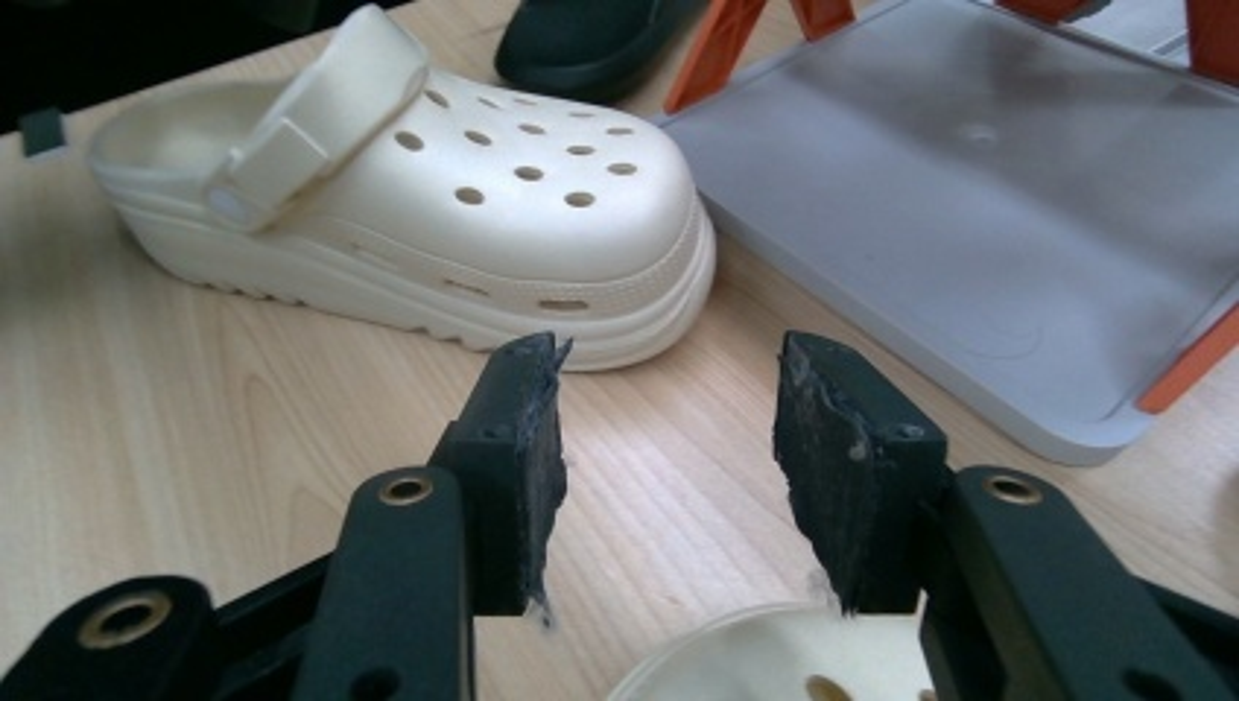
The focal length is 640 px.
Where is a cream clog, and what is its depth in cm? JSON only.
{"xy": [390, 194], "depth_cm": 20.8}
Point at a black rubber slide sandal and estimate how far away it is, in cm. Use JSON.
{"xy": [580, 51], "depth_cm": 33.4}
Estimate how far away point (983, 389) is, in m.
0.216
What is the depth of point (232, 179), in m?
0.212
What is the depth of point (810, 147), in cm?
30.4
